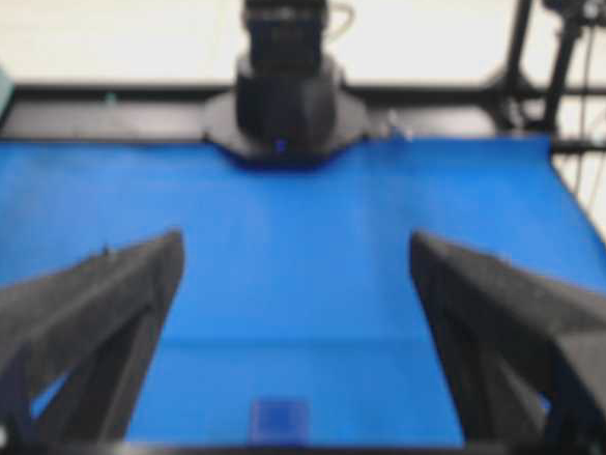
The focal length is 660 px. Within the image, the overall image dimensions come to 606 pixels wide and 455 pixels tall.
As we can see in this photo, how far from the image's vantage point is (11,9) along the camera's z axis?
2.966m

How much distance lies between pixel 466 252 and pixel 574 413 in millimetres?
53

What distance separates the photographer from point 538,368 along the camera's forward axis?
0.092 metres

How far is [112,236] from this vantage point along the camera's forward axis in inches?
23.27

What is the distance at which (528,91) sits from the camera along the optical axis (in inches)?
33.72

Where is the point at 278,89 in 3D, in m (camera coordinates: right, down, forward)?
(-0.026, -0.142, 0.678)

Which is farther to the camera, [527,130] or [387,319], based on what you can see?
[527,130]

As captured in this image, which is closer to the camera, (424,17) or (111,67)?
(111,67)

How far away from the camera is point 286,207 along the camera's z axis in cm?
63.8

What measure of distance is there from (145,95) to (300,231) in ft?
1.175

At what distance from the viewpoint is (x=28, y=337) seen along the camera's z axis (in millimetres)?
93

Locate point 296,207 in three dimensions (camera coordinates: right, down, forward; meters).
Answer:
(-0.006, -0.019, 0.638)

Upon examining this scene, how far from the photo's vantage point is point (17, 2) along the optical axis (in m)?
3.071

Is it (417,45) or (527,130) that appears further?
(417,45)

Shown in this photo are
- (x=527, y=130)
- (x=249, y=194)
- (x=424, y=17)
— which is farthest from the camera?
(x=424, y=17)

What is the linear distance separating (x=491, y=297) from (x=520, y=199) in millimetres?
588

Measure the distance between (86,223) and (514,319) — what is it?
559 mm

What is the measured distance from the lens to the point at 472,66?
7.701 ft

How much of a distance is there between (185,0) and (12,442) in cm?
330.5

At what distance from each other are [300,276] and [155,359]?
5.66 inches

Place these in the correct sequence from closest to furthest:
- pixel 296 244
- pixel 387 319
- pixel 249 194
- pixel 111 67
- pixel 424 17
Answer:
pixel 387 319 < pixel 296 244 < pixel 249 194 < pixel 111 67 < pixel 424 17

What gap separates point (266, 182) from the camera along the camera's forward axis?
0.677m

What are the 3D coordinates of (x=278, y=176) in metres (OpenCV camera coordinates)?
(-0.026, -0.053, 0.687)
